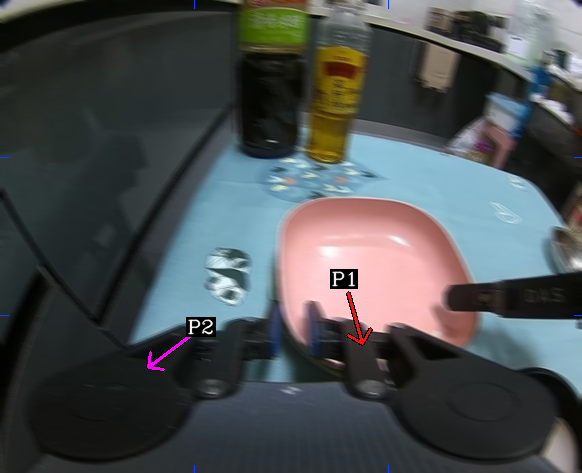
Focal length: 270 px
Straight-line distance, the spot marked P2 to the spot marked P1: 0.07 m.
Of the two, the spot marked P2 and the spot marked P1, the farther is the spot marked P1.
